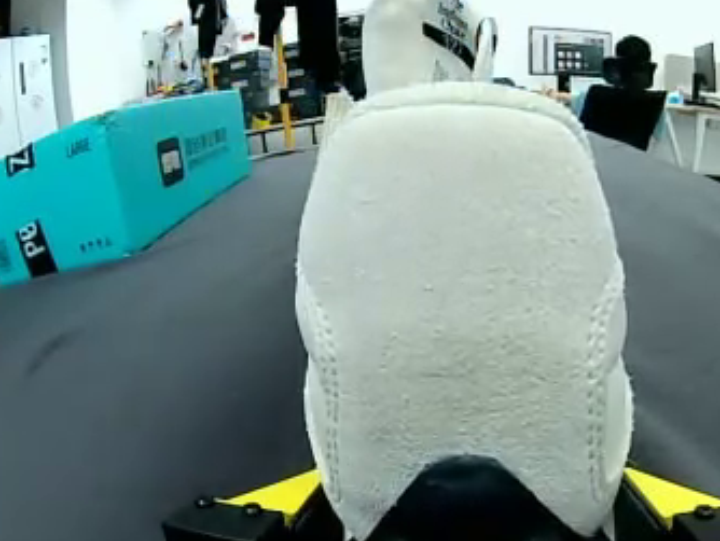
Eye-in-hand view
Q: Does the camera see the surface at <412, 317> at a greater distance than the surface at <121, 287>?
[A] No [B] Yes
A: A
Q: Checking: how far is the surface at <615, 378> from my camera right now?
[A] 0.068 m [B] 0.123 m [C] 0.038 m
A: A
Q: What distance separates the surface at <404, 533> from the camera?
[A] 0.066 m [B] 0.040 m
A: A
Q: I'd like to know which is nearer the camera: the surface at <402, 531> or the surface at <244, 274>.
[A] the surface at <402, 531> [B] the surface at <244, 274>
A: A
Q: Between the surface at <404, 533> and the surface at <244, 274>, what's the distance?
[A] 0.541 m [B] 0.296 m
A: B
Q: What's the depth to the surface at <320, 343>?
[A] 0.044 m [B] 0.140 m [C] 0.078 m
A: C
Q: distance from the surface at <412, 317> to the surface at <320, 343>? Report lengths in metres.
A: 0.017 m
